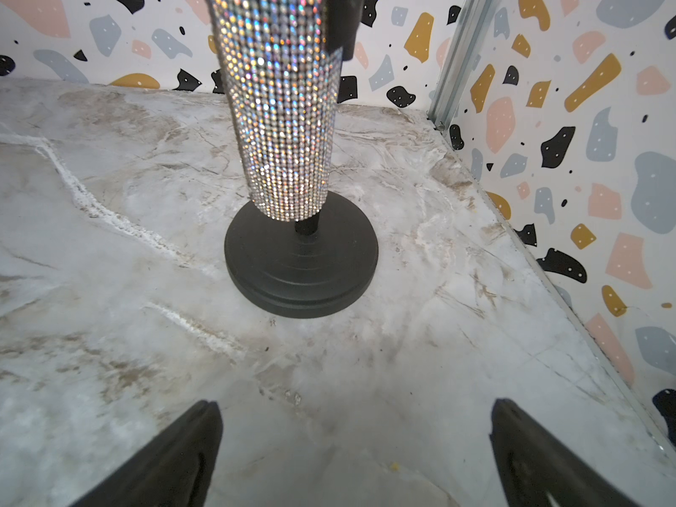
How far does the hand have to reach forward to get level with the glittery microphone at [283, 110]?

3.9 centimetres

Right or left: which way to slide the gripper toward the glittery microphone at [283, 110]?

Left

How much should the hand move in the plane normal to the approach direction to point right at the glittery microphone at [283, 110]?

2.4 centimetres to the left / 8.5 centimetres up

